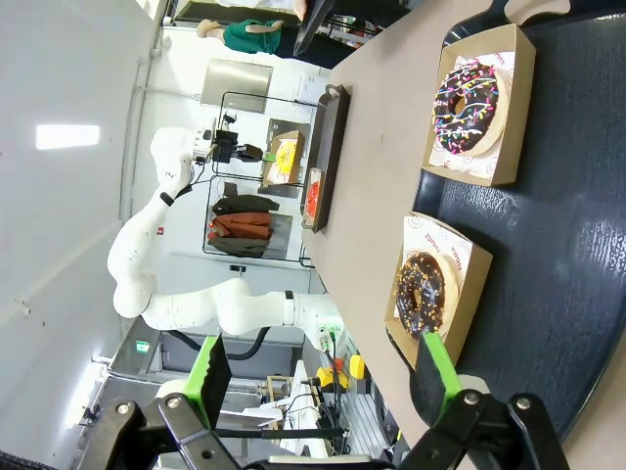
Determine whether the chocolate sprinkled donut at pixel (420,294) or the purple-white sprinkled donut at pixel (468,96) is closer to the camera.
Options: the purple-white sprinkled donut | the chocolate sprinkled donut
the purple-white sprinkled donut
From the camera, how far is the spot at (69,358)?
Options: 1.4 metres | 4.7 metres | 2.5 metres
2.5 metres
For the spot at (35,349) and the spot at (322,202), how much farther from the camera is the first?
Options: 1.1 metres | 0.7 metres | 2.6 metres | 1.7 metres
1.1 metres
The spot at (290,270) vs the spot at (141,150), which is nearer the lens?
Options: the spot at (141,150) | the spot at (290,270)
the spot at (141,150)
How big is the depth gap between the spot at (151,74) and the spot at (458,364)?
Options: 1.4 metres | 3.1 metres
3.1 metres
Please determine how far apart the purple-white sprinkled donut at pixel (468,96) and the chocolate sprinkled donut at pixel (420,294) are. In meters, please.
0.2 metres
